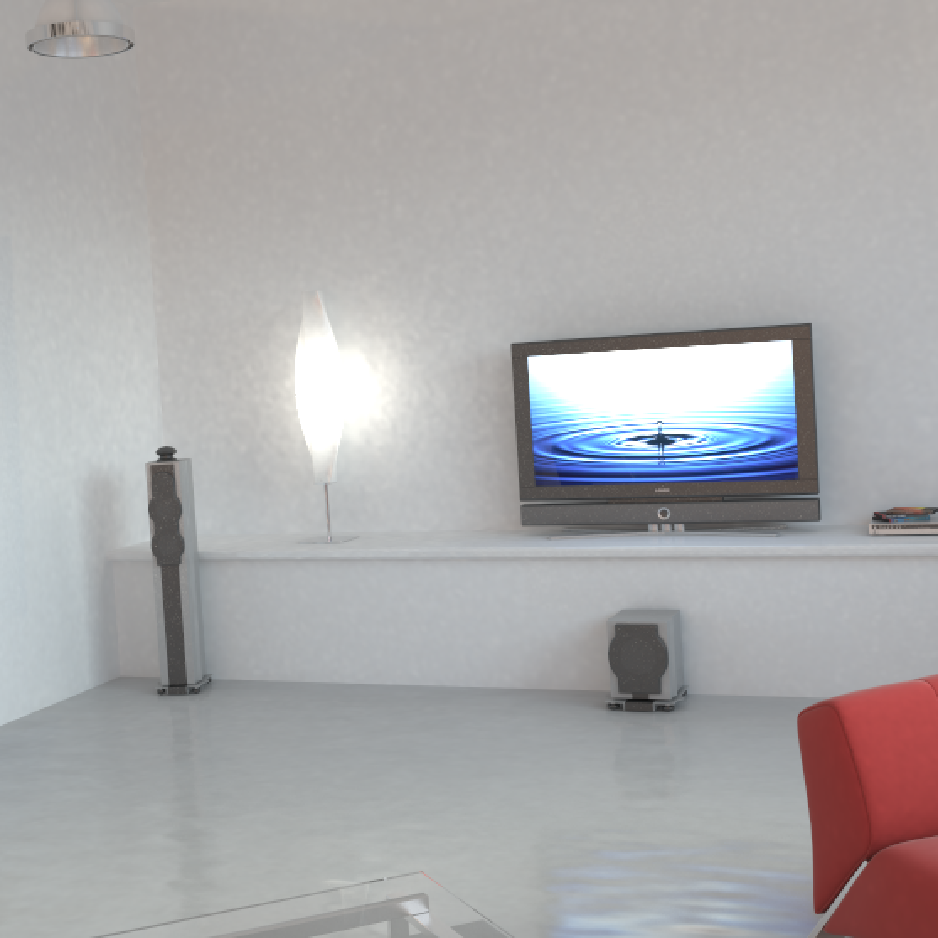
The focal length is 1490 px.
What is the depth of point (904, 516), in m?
6.42
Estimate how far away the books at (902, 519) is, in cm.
642.1
